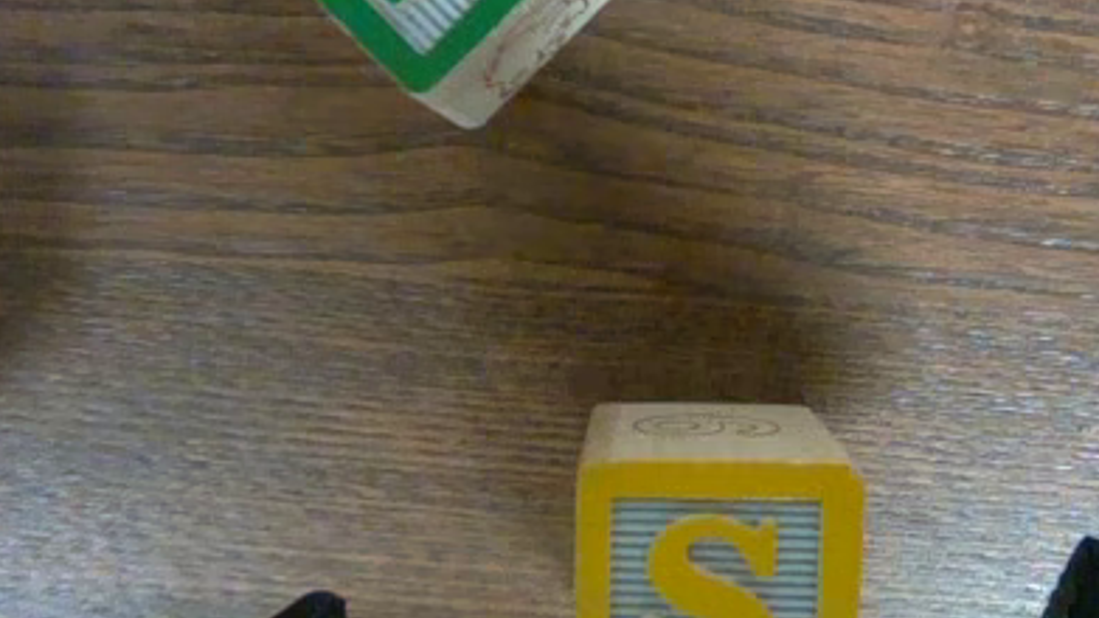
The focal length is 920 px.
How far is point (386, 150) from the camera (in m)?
0.12
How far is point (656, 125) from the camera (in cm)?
12.4
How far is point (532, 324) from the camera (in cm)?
12.6
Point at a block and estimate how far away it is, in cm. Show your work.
Position in the image: (718, 484)
Edges: (576, 566), (860, 571)
Size in the image = sqrt((860 - 576)**2 + (571 - 566)**2) = 284 px
True size ~ 2.9 cm
Depth = focal length * true size / size in the image = 920 * 2.9 / 284 = 9.4 cm
